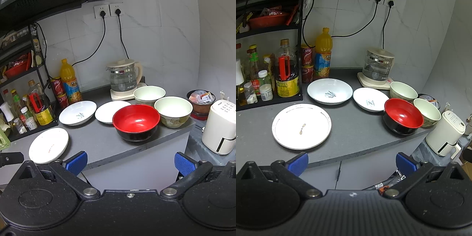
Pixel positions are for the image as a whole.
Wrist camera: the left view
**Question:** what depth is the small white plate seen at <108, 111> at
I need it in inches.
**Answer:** 25.2 inches

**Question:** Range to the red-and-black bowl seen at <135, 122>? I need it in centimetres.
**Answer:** 51.9 centimetres

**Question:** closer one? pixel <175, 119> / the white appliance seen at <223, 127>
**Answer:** pixel <175, 119>

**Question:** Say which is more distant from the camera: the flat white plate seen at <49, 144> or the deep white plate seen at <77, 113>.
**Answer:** the deep white plate

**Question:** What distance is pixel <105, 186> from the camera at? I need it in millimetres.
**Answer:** 544 millimetres

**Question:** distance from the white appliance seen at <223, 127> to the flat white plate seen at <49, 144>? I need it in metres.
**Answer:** 0.804 metres

